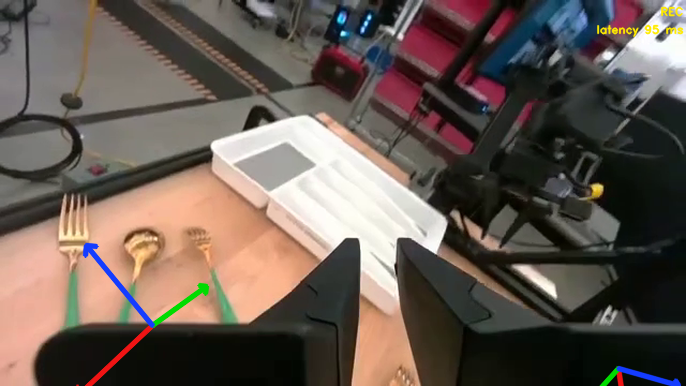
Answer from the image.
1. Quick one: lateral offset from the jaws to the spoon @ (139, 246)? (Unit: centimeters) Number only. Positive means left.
+24.9
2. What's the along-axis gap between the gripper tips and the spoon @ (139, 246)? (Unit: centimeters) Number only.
25.8
